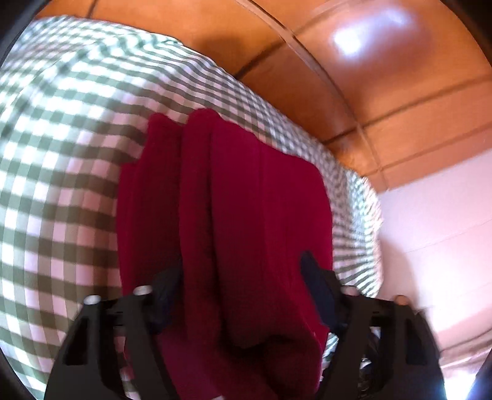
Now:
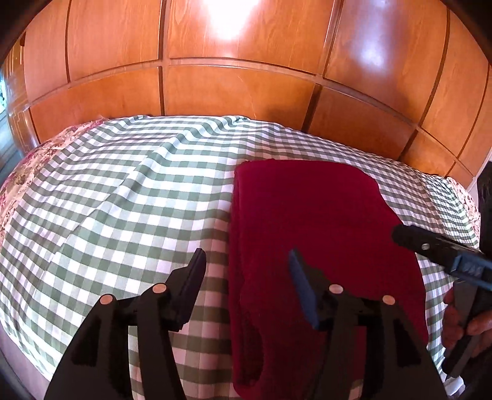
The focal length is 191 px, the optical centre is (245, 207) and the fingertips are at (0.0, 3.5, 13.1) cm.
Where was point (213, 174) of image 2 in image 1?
[99, 115]
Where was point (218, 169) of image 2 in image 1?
[108, 108]
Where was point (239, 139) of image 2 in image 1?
[154, 67]
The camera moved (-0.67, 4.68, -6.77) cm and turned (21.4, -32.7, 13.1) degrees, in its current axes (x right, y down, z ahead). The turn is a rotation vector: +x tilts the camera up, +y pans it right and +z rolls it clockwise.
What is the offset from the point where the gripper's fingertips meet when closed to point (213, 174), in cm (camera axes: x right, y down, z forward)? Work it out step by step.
Match in image 1: (99, 115)
Lens distortion: too large to triangulate
Depth by eye ≈ 27.3 cm
Right of the camera ≈ -4.7 cm
Down from the camera ≈ -4.8 cm
From the fingertips = (right, down, depth) - fingertips = (-4.7, -4.8, 27.3) - (0.0, 3.5, 13.1) = (-4.7, -8.3, 14.2) cm
Is that point where the fingertips would close? no
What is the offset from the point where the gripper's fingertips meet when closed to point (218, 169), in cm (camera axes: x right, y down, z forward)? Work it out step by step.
Match in image 1: (108, 108)
Lens distortion: too large to triangulate
Depth by eye ≈ 27.9 cm
Right of the camera ≈ -4.0 cm
Down from the camera ≈ -5.7 cm
From the fingertips = (right, down, depth) - fingertips = (-4.0, -5.7, 27.9) - (0.0, 3.5, 13.1) = (-4.0, -9.2, 14.8) cm
Is that point where the fingertips would close? no
